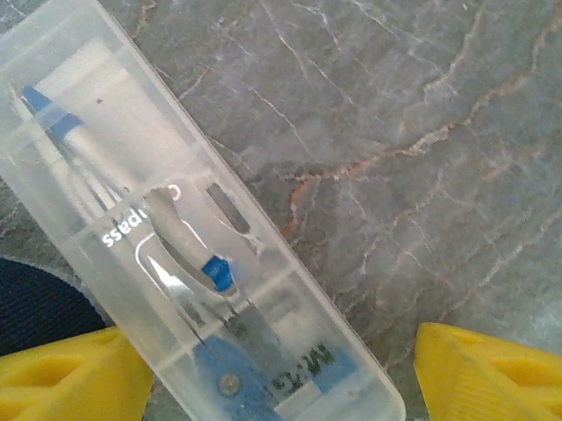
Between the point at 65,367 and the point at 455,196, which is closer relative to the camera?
the point at 65,367

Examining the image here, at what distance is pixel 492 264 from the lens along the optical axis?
9.4 centimetres

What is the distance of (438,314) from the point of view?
3.70 inches

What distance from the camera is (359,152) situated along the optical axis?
9.3cm

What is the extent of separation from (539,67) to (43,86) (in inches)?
5.27

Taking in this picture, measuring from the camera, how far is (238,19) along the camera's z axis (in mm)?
92

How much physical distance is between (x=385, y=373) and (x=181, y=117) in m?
0.09

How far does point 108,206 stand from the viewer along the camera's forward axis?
87mm

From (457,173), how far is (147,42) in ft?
0.30

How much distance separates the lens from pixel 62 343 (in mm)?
76

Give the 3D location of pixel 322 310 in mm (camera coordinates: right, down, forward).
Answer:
(10, 27, 89)

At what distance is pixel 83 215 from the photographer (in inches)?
3.41

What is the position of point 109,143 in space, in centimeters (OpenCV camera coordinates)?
(-4.5, -1.7, 8.8)

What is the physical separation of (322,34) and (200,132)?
0.04m

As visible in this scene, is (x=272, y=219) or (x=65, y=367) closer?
(x=65, y=367)

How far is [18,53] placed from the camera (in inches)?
3.56

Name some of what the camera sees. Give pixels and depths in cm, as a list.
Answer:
- grey table [395, 132]: 9.3 cm
